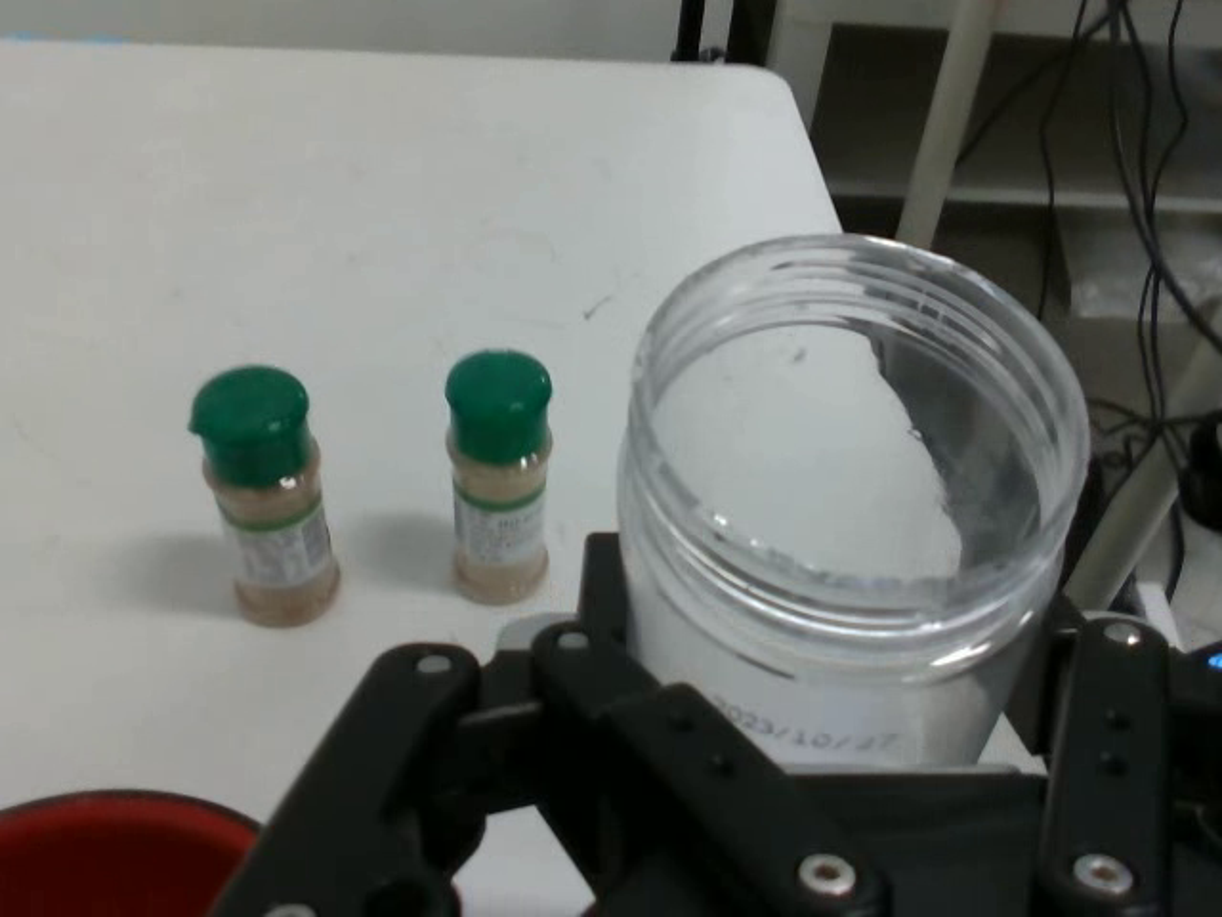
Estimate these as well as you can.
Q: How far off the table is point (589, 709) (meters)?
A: 0.250 m
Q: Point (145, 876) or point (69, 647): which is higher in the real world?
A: Point (145, 876)
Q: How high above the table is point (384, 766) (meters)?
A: 0.254 m
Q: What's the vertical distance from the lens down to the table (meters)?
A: 0.362 m
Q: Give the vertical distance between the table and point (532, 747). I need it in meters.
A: 0.234 m
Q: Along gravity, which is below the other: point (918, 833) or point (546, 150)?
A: Point (546, 150)
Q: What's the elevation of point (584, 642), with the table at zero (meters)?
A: 0.241 m
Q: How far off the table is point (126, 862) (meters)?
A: 0.044 m
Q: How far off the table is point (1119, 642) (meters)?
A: 0.250 m
